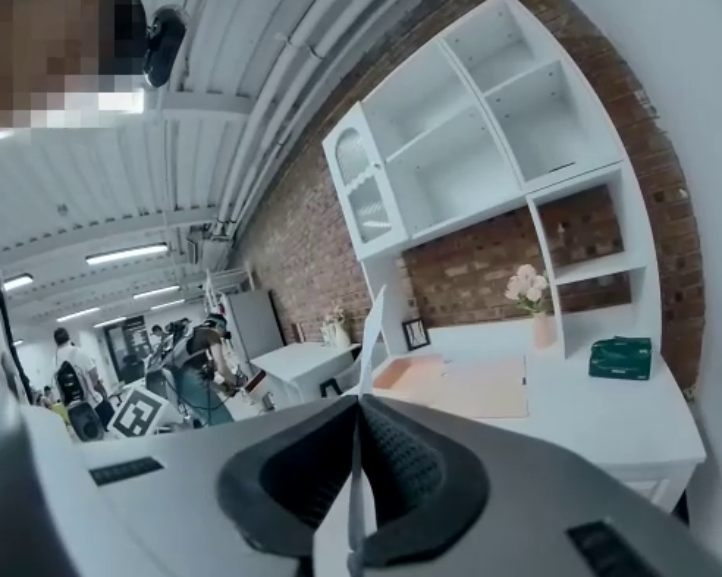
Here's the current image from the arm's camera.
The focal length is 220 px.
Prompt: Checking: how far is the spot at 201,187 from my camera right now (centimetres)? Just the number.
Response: 236.9

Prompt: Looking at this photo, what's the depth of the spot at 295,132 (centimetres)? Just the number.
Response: 167.6

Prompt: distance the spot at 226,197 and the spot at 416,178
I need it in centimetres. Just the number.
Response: 222.0

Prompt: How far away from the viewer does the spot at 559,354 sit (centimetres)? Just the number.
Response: 50.6

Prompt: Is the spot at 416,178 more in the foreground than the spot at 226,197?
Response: Yes.

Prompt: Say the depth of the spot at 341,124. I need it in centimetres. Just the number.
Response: 89.4

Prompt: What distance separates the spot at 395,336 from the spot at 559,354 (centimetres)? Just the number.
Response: 69.2

